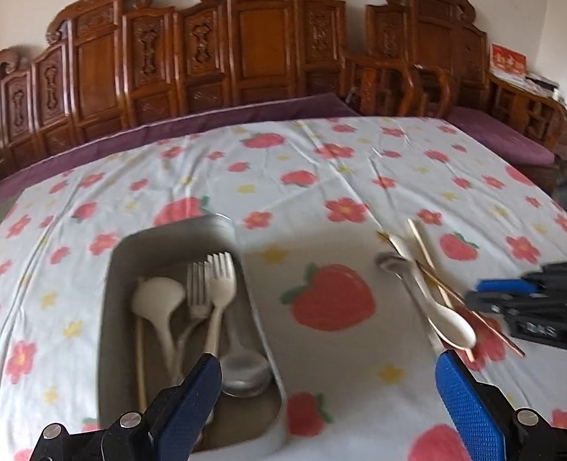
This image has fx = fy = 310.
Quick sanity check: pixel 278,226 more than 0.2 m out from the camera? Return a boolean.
true
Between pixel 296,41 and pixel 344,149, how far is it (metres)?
0.853 m
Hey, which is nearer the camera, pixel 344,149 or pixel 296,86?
pixel 344,149
